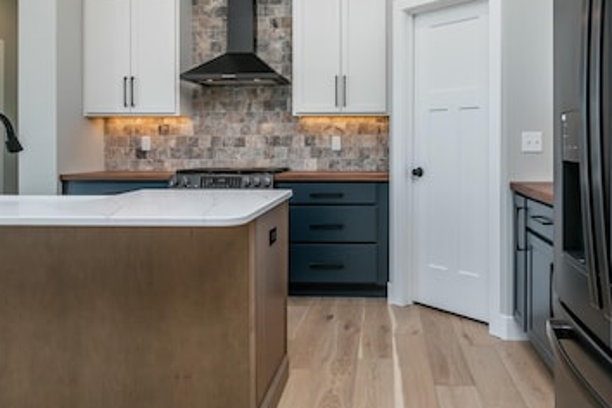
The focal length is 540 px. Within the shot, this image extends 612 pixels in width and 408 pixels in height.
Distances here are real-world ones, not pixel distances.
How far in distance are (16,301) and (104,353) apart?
38 cm

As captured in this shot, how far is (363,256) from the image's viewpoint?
404 centimetres

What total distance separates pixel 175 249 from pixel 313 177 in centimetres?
205

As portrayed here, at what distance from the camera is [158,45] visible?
441 centimetres

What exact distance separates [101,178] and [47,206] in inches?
79.7

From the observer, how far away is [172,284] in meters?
2.12

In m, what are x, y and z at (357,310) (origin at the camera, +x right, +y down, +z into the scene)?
(0.37, 0.72, 3.83)

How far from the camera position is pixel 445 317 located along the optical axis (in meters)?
3.61

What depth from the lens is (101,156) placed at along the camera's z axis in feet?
16.0

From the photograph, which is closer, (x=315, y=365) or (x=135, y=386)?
(x=135, y=386)

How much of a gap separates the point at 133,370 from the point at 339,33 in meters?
2.90

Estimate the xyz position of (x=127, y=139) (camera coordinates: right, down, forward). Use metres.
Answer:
(-1.54, -0.59, 4.88)

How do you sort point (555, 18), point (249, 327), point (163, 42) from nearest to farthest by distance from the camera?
point (555, 18) < point (249, 327) < point (163, 42)

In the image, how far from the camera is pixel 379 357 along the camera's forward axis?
2.98m

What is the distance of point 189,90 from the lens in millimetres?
4674

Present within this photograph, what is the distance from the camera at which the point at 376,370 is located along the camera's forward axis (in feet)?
9.21

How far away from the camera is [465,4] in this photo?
10.9 ft

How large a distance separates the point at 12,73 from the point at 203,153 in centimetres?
271

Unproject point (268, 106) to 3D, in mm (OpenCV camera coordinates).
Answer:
(-311, -855, 4677)

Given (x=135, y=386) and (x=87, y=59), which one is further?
(x=87, y=59)

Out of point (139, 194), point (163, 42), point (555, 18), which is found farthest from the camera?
point (163, 42)

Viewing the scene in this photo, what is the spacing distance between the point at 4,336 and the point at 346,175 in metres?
2.43

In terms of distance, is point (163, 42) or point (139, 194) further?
point (163, 42)
